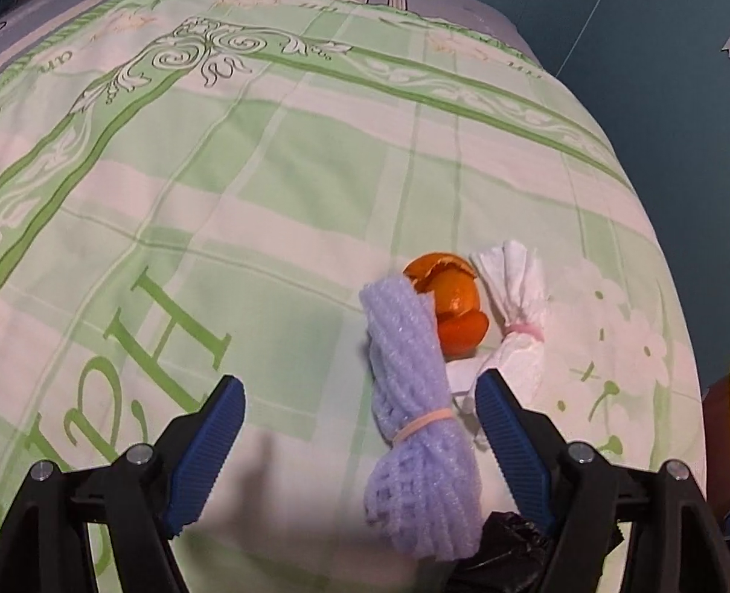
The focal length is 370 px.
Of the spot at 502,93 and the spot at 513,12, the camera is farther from the spot at 513,12.
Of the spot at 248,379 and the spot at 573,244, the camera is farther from the spot at 573,244.
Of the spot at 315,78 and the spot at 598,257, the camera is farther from the spot at 315,78.
